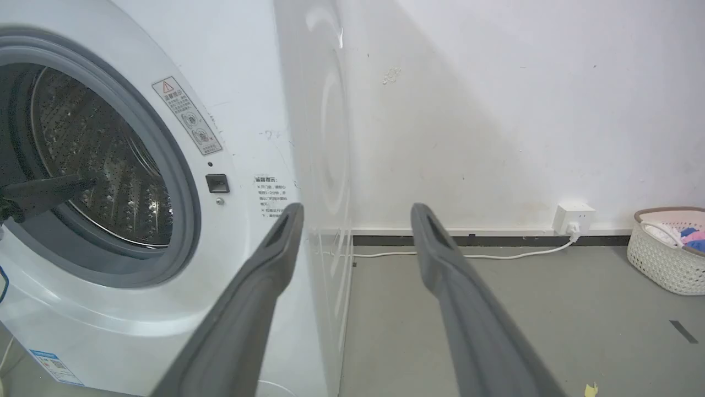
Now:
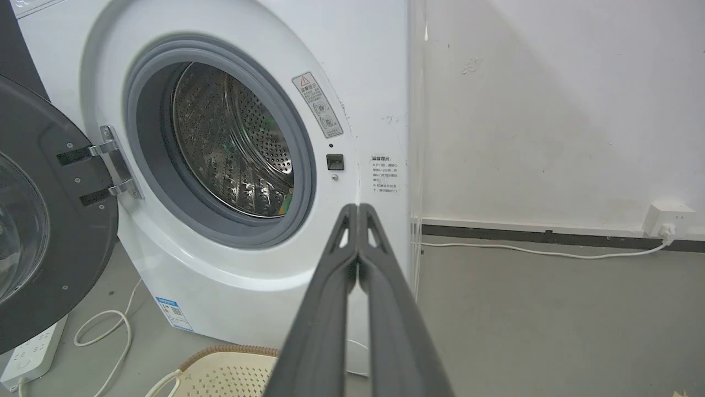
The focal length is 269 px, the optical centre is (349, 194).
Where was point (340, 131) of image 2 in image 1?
[219, 147]
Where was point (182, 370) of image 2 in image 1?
out of view
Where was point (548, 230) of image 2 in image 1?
[472, 234]
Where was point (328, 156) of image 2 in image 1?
[209, 177]
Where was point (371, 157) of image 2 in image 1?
[254, 178]
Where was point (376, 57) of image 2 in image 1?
[243, 61]
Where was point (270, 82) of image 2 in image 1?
[126, 88]
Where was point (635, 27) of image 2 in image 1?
[536, 43]
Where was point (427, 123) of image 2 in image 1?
[352, 133]
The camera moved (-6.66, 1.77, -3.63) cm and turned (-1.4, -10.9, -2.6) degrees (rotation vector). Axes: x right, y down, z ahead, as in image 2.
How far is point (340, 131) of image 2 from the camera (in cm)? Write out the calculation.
Same point in image 1: (219, 147)
Lens distortion: small
Without the rotation = (219, 147) rotated by (1.4, 10.9, 2.6) degrees = (279, 139)
Parallax in x = 279 - 340 = -61 px
Pixels from centre = 279 - 349 = -70 px
Depth = (focal length × move right - pixels from centre × move ahead) / parallax = (269 × (-6.66) - (-70) × (-3.63)) / (-61) = (-1791.54 - 254.1) / (-61) = -2045.64 / (-61) = 33.5 cm
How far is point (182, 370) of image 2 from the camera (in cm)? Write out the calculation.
Same point in image 1: out of view, so can't triangulate
Depth by eye ≈ 46.0 cm
